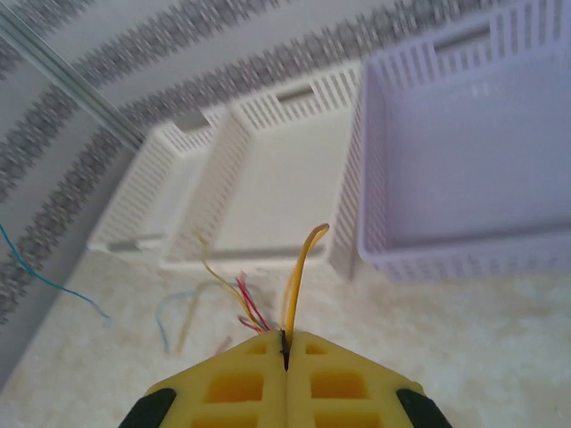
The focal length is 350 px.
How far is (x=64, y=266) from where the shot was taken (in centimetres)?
79.2

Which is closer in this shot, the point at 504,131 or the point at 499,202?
the point at 499,202

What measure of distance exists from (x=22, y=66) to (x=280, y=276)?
0.738 metres

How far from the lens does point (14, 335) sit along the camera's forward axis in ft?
2.312

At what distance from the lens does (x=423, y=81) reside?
0.512m

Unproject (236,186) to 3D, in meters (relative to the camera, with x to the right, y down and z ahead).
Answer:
(-0.085, -0.054, 0.615)

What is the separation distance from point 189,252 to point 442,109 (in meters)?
0.415

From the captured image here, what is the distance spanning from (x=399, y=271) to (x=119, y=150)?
83.0 centimetres

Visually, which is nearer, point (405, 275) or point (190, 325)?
point (405, 275)

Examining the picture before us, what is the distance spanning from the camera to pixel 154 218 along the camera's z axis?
0.699 metres

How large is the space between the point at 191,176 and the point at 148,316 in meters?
0.293

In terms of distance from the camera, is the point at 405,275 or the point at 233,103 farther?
the point at 233,103

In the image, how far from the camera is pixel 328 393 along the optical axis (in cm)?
7.3

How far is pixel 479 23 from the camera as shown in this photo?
1.448ft

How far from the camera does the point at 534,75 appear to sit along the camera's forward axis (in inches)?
17.40

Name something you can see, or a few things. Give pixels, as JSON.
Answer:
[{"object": "yellow-orange wire", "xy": [299, 272]}]

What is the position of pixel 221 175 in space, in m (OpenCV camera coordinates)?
(-0.108, -0.072, 0.593)

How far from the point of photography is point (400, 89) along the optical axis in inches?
20.78
